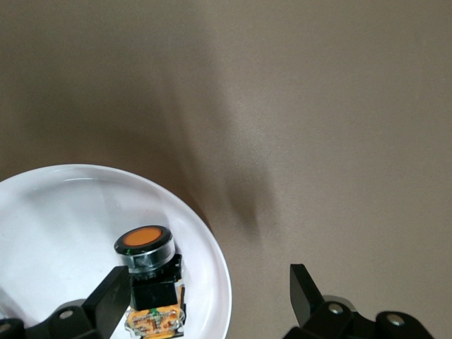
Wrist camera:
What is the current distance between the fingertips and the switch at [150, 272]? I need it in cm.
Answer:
3.5
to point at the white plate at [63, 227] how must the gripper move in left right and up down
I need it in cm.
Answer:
left: 9.6, up: 2.1
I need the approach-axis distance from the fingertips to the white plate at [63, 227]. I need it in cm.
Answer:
1.7
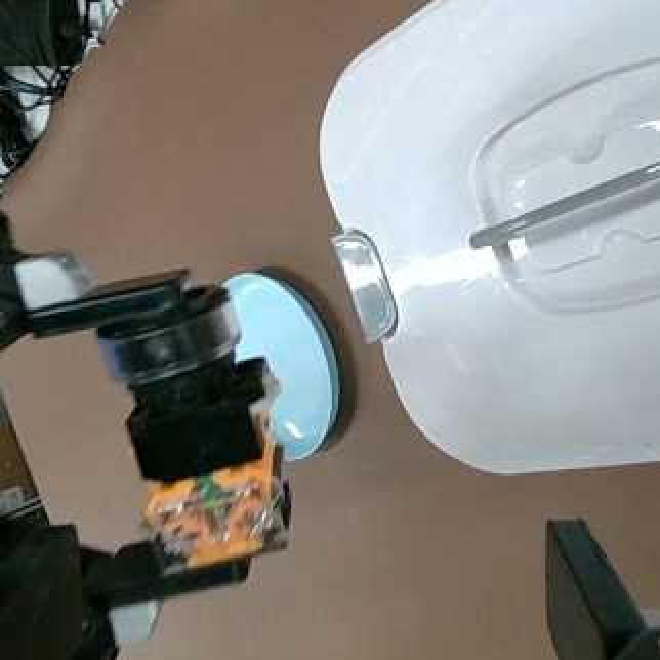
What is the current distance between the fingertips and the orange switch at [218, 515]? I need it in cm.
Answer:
6.4
